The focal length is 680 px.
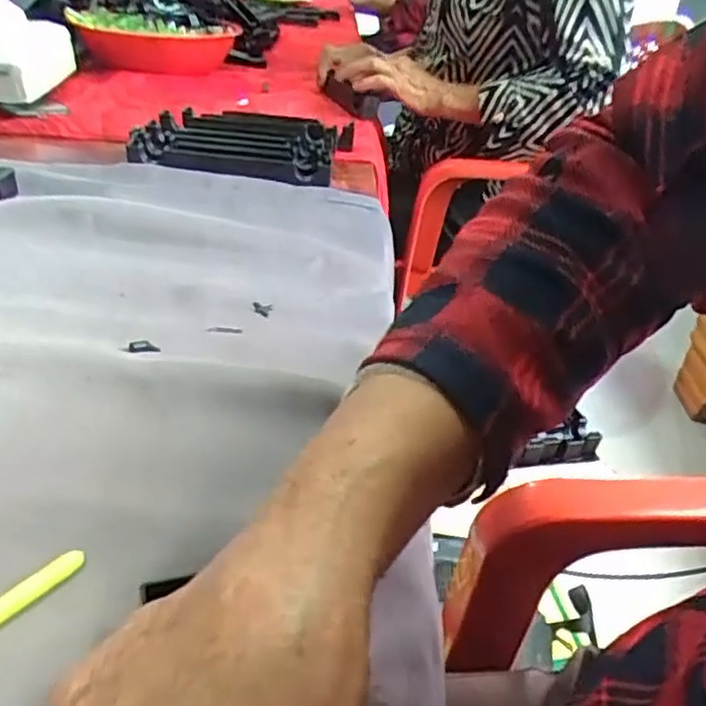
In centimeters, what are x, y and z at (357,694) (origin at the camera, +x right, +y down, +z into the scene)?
(0.1, 8.2, 16.5)

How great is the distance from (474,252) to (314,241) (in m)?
0.328

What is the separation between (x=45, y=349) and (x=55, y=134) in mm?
435

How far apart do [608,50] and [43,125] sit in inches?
26.31

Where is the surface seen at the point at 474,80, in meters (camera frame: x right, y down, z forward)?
(0.168, -0.378, 0.949)

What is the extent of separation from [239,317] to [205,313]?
2.3 centimetres

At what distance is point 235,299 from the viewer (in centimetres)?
47.6

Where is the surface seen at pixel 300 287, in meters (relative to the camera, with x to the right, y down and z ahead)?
(-0.038, -0.047, 0.492)

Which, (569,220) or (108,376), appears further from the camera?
(108,376)

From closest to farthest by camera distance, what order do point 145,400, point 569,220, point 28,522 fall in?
point 569,220
point 28,522
point 145,400

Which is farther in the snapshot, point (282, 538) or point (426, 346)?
point (426, 346)

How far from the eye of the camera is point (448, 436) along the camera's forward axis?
20.4 centimetres

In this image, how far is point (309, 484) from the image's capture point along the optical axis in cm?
18.5

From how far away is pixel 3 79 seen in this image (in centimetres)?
78.6

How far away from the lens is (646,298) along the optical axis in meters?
0.258

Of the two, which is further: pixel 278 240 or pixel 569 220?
pixel 278 240

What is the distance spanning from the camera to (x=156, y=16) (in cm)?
97.0

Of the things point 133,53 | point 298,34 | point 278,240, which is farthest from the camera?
point 298,34

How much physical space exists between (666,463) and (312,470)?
4.391 feet

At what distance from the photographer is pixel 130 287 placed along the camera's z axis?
48.5 cm

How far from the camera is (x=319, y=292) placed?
491 mm

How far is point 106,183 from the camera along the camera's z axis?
599mm

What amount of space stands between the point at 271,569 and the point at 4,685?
13.2 centimetres
